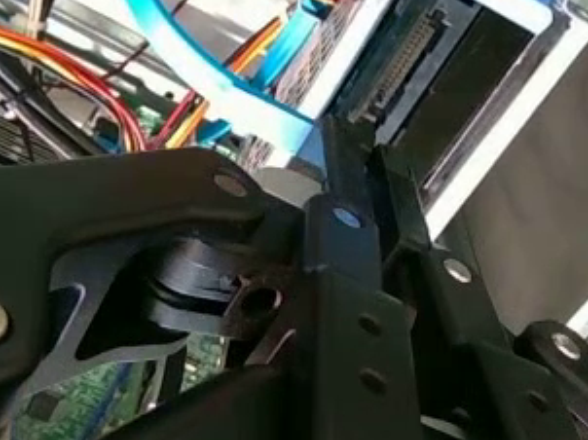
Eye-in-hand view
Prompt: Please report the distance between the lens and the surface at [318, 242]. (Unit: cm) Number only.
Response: 11.0

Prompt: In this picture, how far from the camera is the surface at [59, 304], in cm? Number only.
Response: 9.2

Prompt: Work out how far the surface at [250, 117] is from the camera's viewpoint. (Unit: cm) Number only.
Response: 17.2

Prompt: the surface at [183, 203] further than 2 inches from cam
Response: yep

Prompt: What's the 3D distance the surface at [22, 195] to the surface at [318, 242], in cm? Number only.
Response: 4.1

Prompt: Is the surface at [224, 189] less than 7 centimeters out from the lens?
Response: nope

